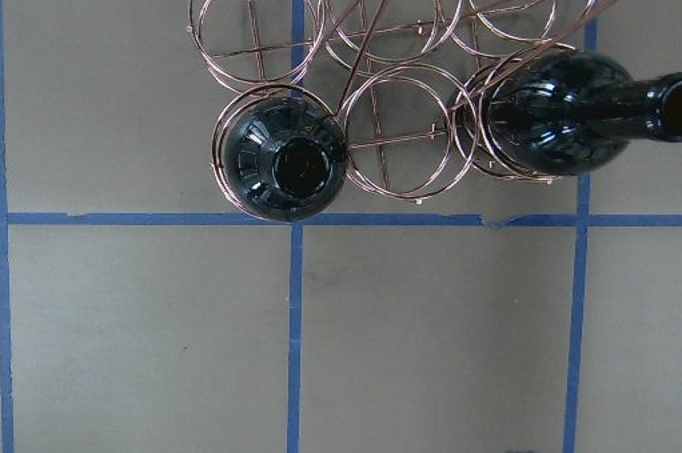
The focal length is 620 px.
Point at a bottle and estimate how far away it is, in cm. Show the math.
Position in the image: (571, 109)
Endpoints: (585, 52), (585, 172)
Apparent span = 172 - 52 = 120 px
True span ≈ 6.6 cm
Depth = focal length · true span / apparent span = 620 · 6.6 / 120 = 34.1 cm
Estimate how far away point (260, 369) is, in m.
0.52
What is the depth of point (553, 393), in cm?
52.3
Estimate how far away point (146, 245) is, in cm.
50.9
